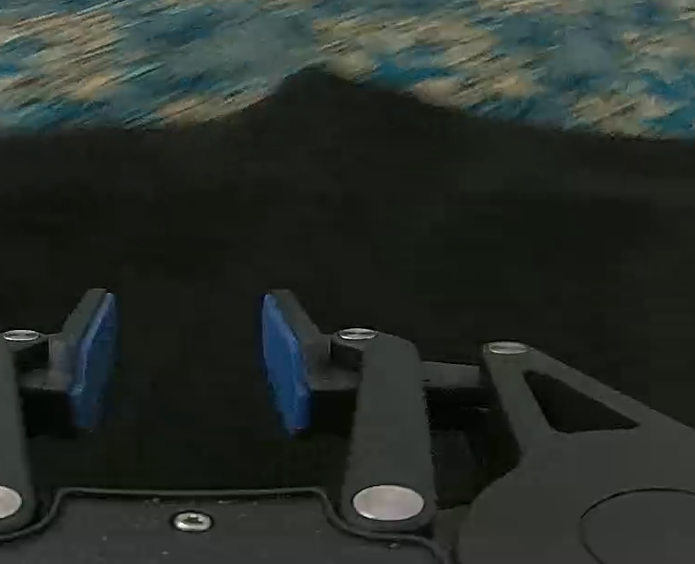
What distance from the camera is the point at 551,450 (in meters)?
0.08

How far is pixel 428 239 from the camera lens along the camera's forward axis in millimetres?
245

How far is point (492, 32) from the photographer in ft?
1.39

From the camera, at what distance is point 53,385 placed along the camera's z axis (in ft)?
0.29

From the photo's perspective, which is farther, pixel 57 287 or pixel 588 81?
pixel 588 81

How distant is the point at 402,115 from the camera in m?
0.29

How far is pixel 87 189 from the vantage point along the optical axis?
219 mm

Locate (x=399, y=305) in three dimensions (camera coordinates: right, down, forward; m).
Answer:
(0.017, 0.008, 0.220)

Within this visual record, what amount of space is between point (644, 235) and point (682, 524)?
0.755 ft

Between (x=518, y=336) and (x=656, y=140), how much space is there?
17.5 centimetres

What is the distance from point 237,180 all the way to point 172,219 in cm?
3.0

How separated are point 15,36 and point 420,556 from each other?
0.36 m

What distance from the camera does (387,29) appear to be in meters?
0.40

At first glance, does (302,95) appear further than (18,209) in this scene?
Yes

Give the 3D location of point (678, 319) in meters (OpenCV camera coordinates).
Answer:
(0.126, 0.020, 0.240)

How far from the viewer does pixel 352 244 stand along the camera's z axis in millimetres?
234

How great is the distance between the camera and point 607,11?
1.642 feet

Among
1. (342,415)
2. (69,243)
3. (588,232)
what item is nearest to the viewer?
(342,415)

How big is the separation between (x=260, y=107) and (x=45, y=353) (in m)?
0.20

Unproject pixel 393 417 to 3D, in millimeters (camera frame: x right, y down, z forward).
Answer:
(6, 17, 84)

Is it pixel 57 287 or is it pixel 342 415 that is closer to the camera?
pixel 342 415

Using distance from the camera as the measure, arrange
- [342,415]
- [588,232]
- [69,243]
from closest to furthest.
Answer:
1. [342,415]
2. [69,243]
3. [588,232]

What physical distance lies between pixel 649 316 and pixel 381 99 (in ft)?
0.49
